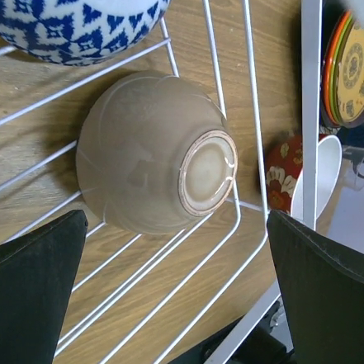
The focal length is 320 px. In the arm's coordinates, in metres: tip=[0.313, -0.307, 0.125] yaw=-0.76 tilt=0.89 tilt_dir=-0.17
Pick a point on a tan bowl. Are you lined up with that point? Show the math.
Tan bowl: at (155, 153)
Where the gripper would land if lowered straight down: (114, 185)
Gap right in the picture ≈ 0.018 m
Gap up in the picture ≈ 0.019 m
Picture right, in the arm's axes = (cos(yaw), sin(yaw)) = (cos(-0.76), sin(-0.76)) = (0.725, -0.689)
Picture up, in the arm's axes = (-sin(yaw), cos(yaw)) = (0.689, 0.725)
Move = gap right * picture right + gap up * picture up = 0.018 * (0.725, -0.689) + 0.019 * (0.689, 0.725) = (0.026, 0.001) m
New position = tip + move = (0.313, -0.307) + (0.026, 0.001) = (0.339, -0.306) m
Distance to move = sqrt(0.026^2 + 0.001^2) = 0.026 m
Lined up (within 0.02 m)? 0.026 >= 0.02, so no
